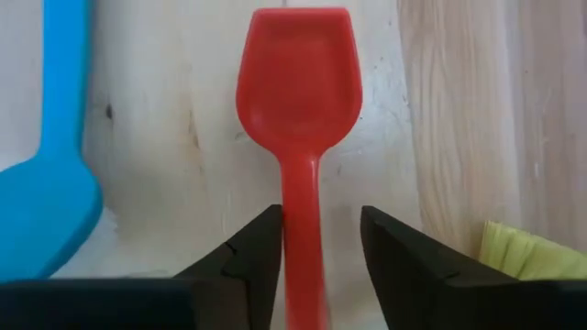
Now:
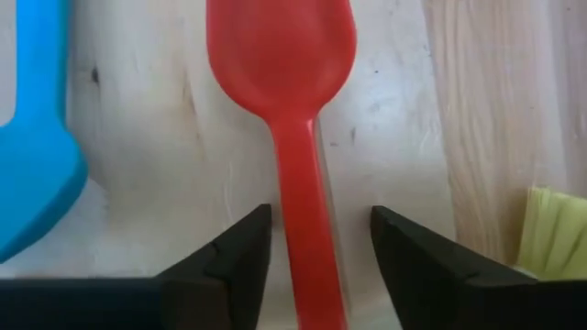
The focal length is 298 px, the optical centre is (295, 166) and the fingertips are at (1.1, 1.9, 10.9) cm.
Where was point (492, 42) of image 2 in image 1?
[462, 95]
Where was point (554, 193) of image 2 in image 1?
[505, 228]
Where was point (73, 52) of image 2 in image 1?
[90, 93]
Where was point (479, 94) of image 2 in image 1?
[448, 140]
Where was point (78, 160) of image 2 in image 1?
[96, 190]
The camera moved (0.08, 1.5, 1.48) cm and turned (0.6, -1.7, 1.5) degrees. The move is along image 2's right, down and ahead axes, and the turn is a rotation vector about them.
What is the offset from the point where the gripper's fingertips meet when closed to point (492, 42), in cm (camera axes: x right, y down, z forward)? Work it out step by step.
Same point in image 1: (462, 95)
Lens distortion: small
Corrected for the turn = (462, 95) rotated by (-0.6, 1.7, -1.5) degrees = (471, 93)
Parallax in y = 93 - 42 = 51 px
Pixels from centre = 93 - 166 = -73 px
Depth = (focal length · move down - pixels from centre · move ahead) / parallax = (298 · 1.5 - (-73) · 1.48) / 51 = (447 - (-108.04)) / 51 = 555.04 / 51 = 10.9 cm
Right of the camera = (x - centre x) · depth / focal length = (492 - 295) · 10.9 / 298 = 7.2 cm
Down from the camera = (y - centre y) · depth / focal length = (42 - 166) · 10.9 / 298 = -4.5 cm
From the fingertips = (right, down, depth) - fingertips = (7.2, -4.5, 10.9) - (1.1, 1.9, 10.9) = (6.1, -6.4, 0.0) cm
Would closing now pinch that exact spot? no
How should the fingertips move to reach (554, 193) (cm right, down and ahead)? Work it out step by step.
Same point in image 1: (505, 228)
Lens distortion: small
Corrected for the turn = (505, 228) rotated by (-0.6, 1.7, -1.5) degrees = (521, 227)
Parallax in y = 227 - 193 = 34 px
Pixels from centre = 227 - 166 = 61 px
Depth = (focal length · move down - pixels from centre · move ahead) / parallax = (298 · 1.5 - 61 · 1.48) / 34 = (447 - 90.28) / 34 = 356.72 / 34 = 10.5 cm
Right of the camera ≈ 9.3 cm
Down from the camera ≈ 1.0 cm
From the fingertips = (right, down, depth) - fingertips = (9.3, 1.0, 10.5) - (1.1, 1.9, 10.9) = (8.2, -0.9, -0.4) cm
Would closing now pinch that exact spot? no
